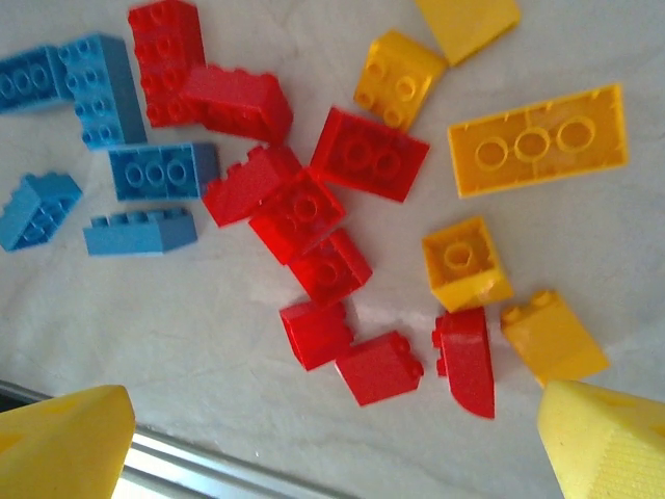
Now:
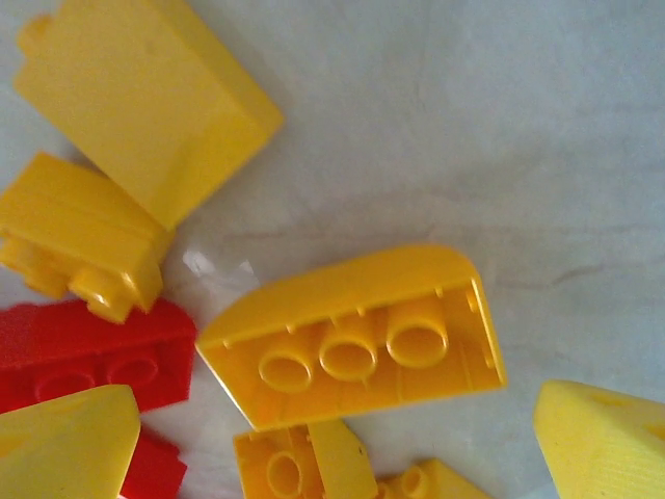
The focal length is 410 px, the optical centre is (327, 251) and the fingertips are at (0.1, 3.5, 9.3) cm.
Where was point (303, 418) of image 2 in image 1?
[493, 189]
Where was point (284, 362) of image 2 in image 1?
[492, 146]
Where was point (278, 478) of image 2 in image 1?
[454, 255]
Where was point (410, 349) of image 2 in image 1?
[570, 139]
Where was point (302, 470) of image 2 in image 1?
[473, 248]
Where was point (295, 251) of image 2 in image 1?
[501, 102]
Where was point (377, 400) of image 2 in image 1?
[542, 177]
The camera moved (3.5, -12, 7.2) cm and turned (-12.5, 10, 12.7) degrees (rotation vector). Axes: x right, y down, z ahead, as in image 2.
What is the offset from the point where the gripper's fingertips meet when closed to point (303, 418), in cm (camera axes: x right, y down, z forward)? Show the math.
Match in image 1: (493, 189)
Lens distortion: small
Corrected for the turn = (493, 189) rotated by (12.5, -10, -12.7) degrees = (395, 71)
Shift in y = 71 - 418 = -347 px
Pixels from centre = 71 - 251 = -180 px
Depth = (focal length * move down - pixels from centre * move ahead) / shift = (410 * (-12) - (-180) * 7.2) / (-347) = (-4920 - (-1296)) / (-347) = -3624 / (-347) = 10.4 cm
Right of the camera = (x - centre x) * depth / focal length = (303 - 327) * 10.4 / 410 = -0.6 cm
Down from the camera = (y - centre y) * depth / focal length = (418 - 251) * 10.4 / 410 = 4.2 cm
From the fingertips = (right, down, depth) - fingertips = (-0.6, 4.2, 10.4) - (0.1, 3.5, 9.3) = (-0.7, 0.7, 1.1) cm
Between the fingers? maybe
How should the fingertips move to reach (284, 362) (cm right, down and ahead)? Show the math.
Match in image 1: (492, 146)
Lens distortion: small
Corrected for the turn = (492, 146) rotated by (12.5, -10, -12.7) degrees = (387, 24)
Shift in y = 24 - 362 = -338 px
Pixels from centre = 24 - 251 = -227 px
Depth = (focal length * move down - pixels from centre * move ahead) / shift = (410 * (-12) - (-227) * 7.2) / (-338) = (-4920 - (-1634.4)) / (-338) = -3285.6 / (-338) = 9.7 cm
Right of the camera = (x - centre x) * depth / focal length = (284 - 327) * 9.7 / 410 = -1.0 cm
Down from the camera = (y - centre y) * depth / focal length = (362 - 251) * 9.7 / 410 = 2.6 cm
From the fingertips = (right, down, depth) - fingertips = (-1.0, 2.6, 9.7) - (0.1, 3.5, 9.3) = (-1.1, -0.9, 0.4) cm
Between the fingers? maybe
